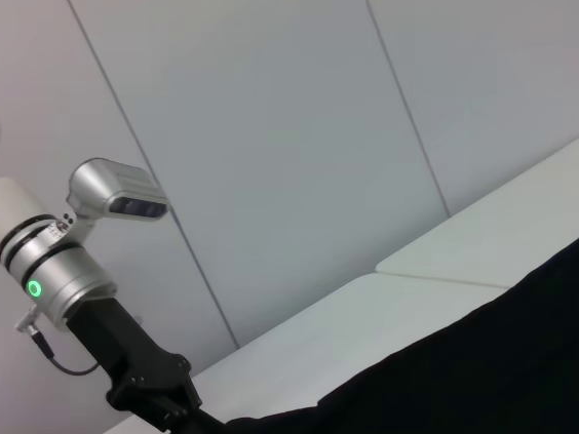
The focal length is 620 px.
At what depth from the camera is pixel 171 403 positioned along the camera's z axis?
0.501m

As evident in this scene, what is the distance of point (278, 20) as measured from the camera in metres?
0.862

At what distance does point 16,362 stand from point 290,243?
374 mm

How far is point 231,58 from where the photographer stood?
0.838m

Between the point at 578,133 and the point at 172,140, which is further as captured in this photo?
the point at 578,133

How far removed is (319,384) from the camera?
2.028ft

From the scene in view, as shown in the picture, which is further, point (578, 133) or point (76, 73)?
point (578, 133)

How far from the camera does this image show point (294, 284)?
34.99 inches

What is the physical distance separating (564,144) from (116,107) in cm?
73.6

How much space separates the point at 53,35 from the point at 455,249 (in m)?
0.563

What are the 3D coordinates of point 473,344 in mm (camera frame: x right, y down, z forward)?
(160, 111, 539)

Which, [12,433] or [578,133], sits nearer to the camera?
[12,433]

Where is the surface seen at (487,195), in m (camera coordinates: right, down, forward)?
(0.313, -0.034, 0.979)

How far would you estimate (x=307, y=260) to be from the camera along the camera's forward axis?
89.4 centimetres

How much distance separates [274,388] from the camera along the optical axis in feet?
2.152

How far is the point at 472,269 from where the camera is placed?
0.724 metres

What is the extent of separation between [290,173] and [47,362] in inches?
15.48

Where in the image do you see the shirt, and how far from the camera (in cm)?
[485,377], 48.6 cm
